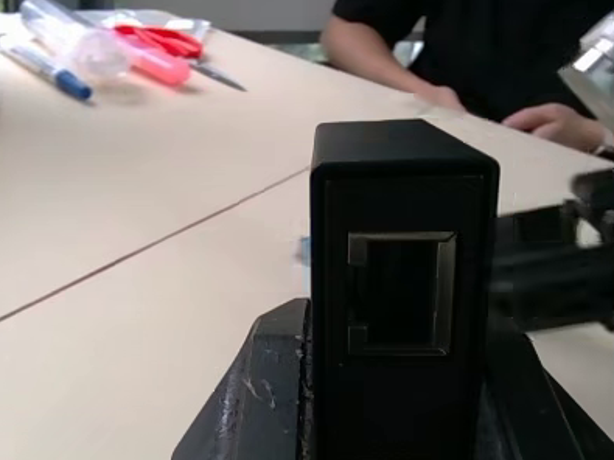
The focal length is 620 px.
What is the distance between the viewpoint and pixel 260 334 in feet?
0.257

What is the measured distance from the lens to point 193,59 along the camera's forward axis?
0.624m

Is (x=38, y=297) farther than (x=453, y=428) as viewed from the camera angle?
Yes

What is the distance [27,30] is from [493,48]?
59.4 centimetres

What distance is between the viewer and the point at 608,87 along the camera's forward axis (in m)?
0.210

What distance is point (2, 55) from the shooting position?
50.8cm

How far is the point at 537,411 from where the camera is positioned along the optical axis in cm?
6.6

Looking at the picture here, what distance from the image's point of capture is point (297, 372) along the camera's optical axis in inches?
2.74

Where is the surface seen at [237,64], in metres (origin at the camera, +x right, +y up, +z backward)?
(-0.072, 0.171, -0.652)

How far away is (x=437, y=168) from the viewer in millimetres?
67

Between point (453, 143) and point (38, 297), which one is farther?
point (38, 297)

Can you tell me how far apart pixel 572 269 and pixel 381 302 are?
17.5 cm

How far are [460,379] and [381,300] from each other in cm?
1.3

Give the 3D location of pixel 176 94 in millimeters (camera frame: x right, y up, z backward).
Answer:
(-108, 112, -520)

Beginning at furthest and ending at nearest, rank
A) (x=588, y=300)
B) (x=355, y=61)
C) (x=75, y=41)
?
(x=355, y=61) → (x=75, y=41) → (x=588, y=300)

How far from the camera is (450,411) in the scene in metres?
0.071

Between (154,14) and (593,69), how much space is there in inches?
25.65
